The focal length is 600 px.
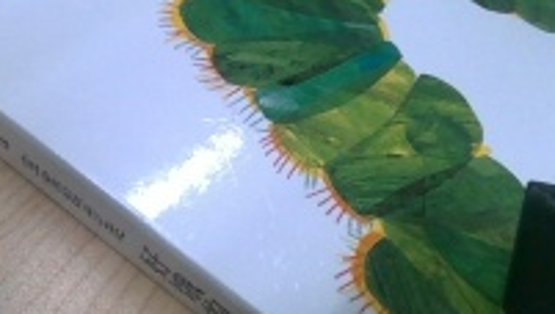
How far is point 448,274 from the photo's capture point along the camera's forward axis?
107mm

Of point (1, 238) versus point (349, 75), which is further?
point (349, 75)

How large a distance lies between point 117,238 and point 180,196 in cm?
1.4

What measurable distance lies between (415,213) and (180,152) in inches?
1.68

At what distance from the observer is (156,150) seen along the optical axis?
100 mm

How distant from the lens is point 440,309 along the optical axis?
10.2cm

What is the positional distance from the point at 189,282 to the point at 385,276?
3.2 cm

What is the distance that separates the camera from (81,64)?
0.343 feet

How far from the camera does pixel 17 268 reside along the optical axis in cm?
9.6

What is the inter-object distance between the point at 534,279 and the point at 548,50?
0.077m

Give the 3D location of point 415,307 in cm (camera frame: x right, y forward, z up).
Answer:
(2.1, 10.1, -2.4)

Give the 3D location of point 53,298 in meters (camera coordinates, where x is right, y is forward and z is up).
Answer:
(-0.038, 0.096, -0.024)

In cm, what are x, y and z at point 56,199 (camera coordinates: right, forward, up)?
(-4.0, 10.3, -0.8)

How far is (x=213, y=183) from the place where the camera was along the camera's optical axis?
10.1cm

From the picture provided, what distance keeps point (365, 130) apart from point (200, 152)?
33mm

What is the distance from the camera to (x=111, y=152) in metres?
0.097

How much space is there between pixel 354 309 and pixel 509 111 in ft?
0.199

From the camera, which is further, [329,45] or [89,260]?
[329,45]

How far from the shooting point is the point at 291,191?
0.105 m

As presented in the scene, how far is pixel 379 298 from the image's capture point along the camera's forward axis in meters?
0.100
